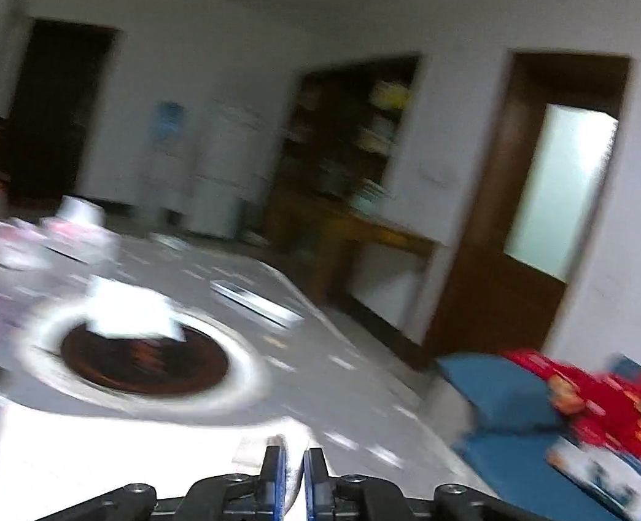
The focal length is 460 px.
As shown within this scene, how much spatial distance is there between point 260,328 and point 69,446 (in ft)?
1.435

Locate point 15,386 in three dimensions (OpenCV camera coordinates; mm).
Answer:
(-304, 112, 367)

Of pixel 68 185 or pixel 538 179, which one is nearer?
pixel 538 179

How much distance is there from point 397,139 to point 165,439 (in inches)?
125.81

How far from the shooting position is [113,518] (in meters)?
0.072

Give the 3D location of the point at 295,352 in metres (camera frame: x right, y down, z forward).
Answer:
(-0.037, 0.138, 0.678)

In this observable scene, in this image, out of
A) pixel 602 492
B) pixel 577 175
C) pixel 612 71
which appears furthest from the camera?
pixel 577 175

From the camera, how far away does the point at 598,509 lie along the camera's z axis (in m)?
1.011

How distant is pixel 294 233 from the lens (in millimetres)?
4310

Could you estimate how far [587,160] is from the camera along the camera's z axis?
2.161m

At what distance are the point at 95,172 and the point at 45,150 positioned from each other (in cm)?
61.5

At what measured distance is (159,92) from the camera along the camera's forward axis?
4.456m

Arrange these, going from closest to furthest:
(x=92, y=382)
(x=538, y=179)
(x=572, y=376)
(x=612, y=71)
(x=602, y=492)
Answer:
1. (x=92, y=382)
2. (x=602, y=492)
3. (x=572, y=376)
4. (x=612, y=71)
5. (x=538, y=179)

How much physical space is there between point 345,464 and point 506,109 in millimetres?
2549

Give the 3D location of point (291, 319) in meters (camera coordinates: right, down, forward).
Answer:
(-0.051, 0.102, 0.795)

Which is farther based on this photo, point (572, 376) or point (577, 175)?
point (577, 175)

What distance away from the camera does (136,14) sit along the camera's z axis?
4.089 m

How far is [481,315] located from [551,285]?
0.513m

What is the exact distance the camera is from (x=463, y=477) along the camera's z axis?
46.3 centimetres

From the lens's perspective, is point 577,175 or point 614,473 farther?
point 577,175

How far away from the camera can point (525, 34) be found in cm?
235.2

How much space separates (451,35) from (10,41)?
13.218 ft

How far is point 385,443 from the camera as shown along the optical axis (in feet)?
1.616
